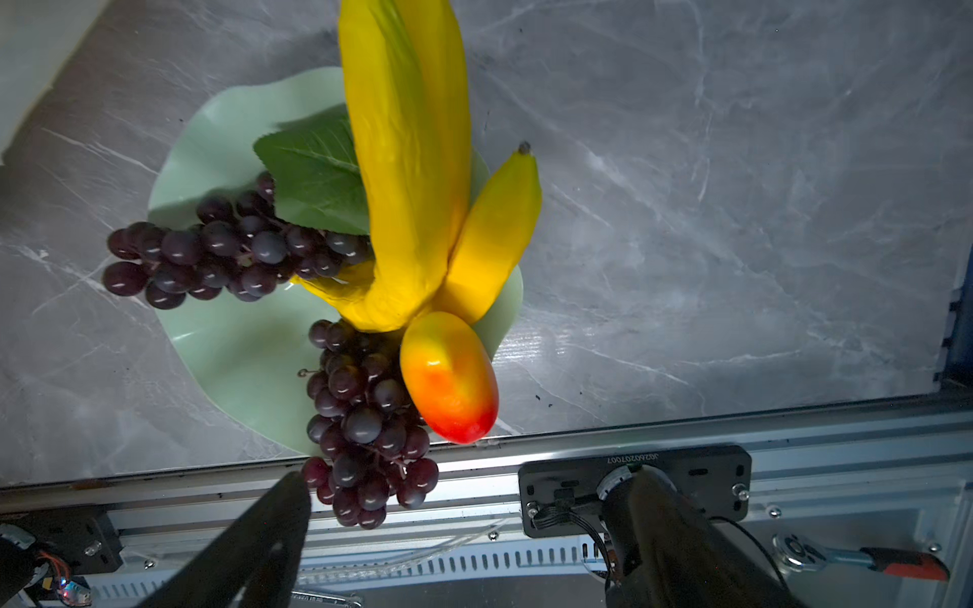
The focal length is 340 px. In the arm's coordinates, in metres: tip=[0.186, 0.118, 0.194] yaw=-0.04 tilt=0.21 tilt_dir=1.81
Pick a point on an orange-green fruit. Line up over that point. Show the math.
Orange-green fruit: pixel (447, 370)
Where the gripper would land: (480, 360)
Gap right in the image ≈ -0.016 m
Gap up in the image ≈ -0.002 m
Image right, in the arm's axes = (cos(yaw), sin(yaw)) = (cos(-0.04), sin(-0.04)) = (0.999, -0.040)
Image up, in the arm's axes = (-sin(yaw), cos(yaw)) = (0.040, 0.999)
Move = gap right × image right + gap up × image up = -0.016 × (0.999, -0.040) + (-0.002) × (0.040, 0.999) = (-0.016, -0.001) m
New position = tip + move = (0.186, 0.118) + (-0.016, -0.001) = (0.170, 0.117) m
Length of the move = √((-0.016)² + (-0.001)²) = 0.016 m
Lined up before the move (within 0.02 m)? 0.016 < 0.02, so yes
